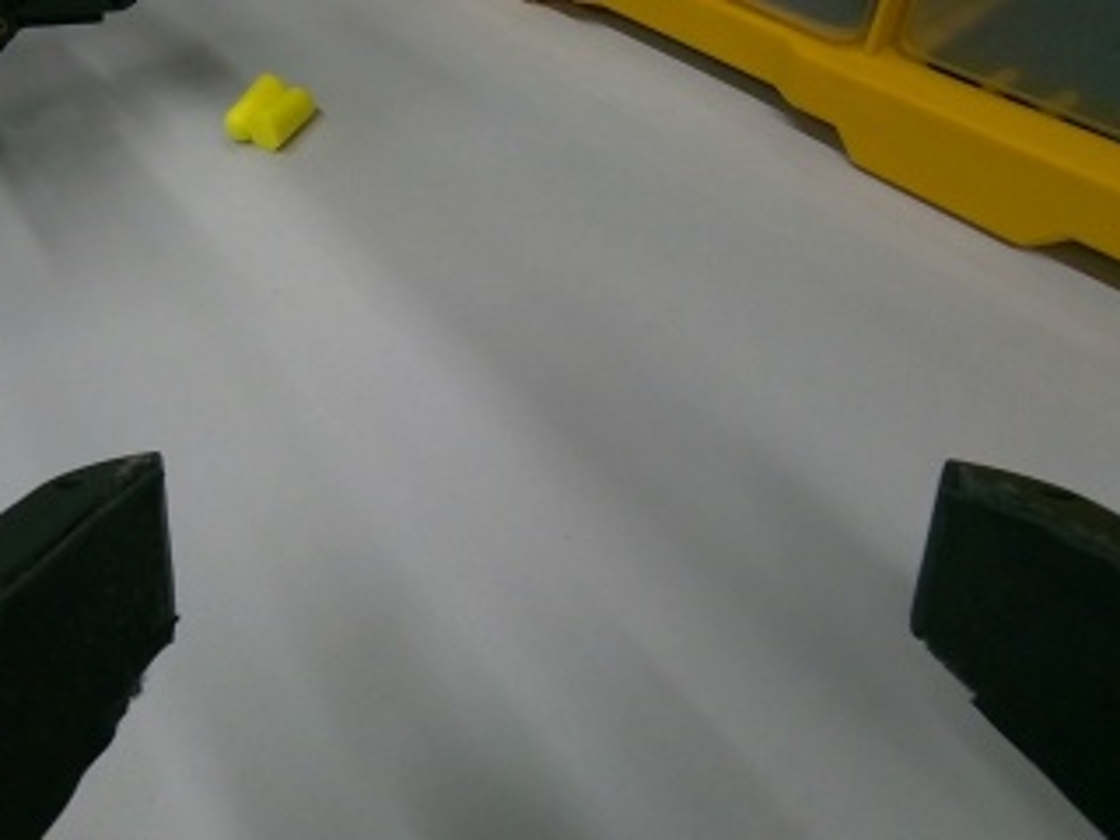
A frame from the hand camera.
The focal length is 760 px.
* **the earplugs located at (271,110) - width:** 3cm
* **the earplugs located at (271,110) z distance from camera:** 24cm
